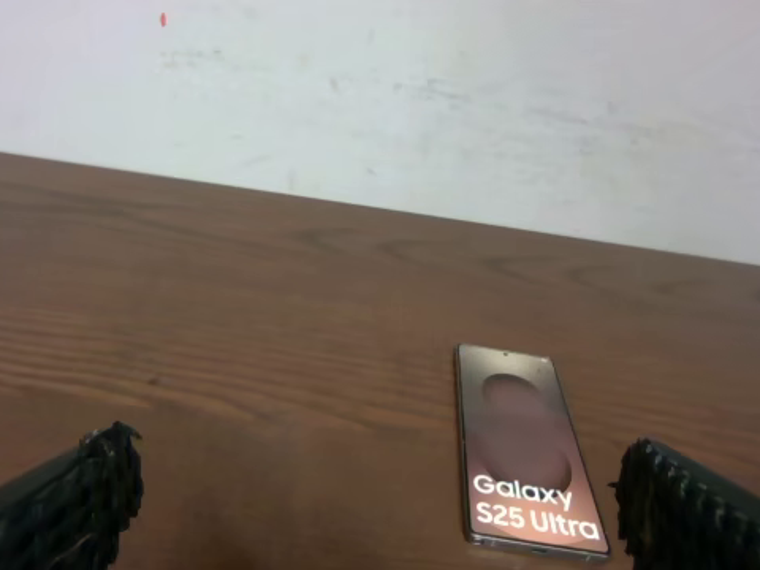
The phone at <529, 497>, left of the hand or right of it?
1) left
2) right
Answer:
2
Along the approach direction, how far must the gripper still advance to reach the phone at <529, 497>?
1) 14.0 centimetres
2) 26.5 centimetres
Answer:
1
